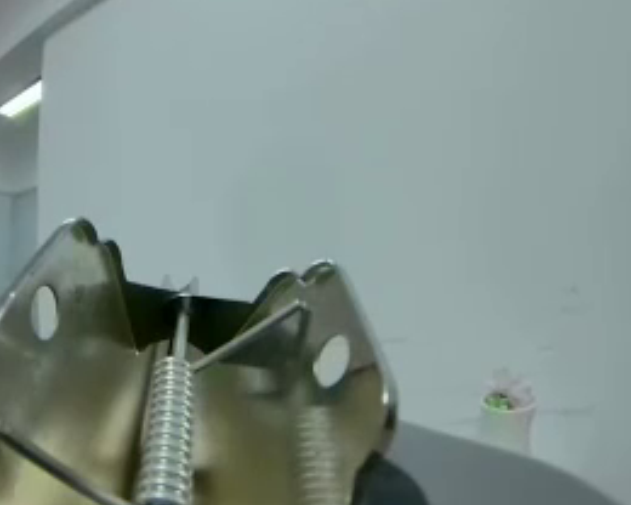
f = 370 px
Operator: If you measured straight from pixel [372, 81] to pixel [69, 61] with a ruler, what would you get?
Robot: 39.9 in
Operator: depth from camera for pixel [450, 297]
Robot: 26.6 in
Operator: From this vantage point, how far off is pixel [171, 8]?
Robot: 32.5 in
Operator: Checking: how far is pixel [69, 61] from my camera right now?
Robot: 37.1 in
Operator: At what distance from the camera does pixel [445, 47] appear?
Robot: 26.2 in
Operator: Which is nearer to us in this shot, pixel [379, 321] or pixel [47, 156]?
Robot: pixel [379, 321]
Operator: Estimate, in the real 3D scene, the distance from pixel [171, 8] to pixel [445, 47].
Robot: 28.2 in
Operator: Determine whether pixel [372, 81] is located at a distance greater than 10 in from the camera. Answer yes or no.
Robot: yes
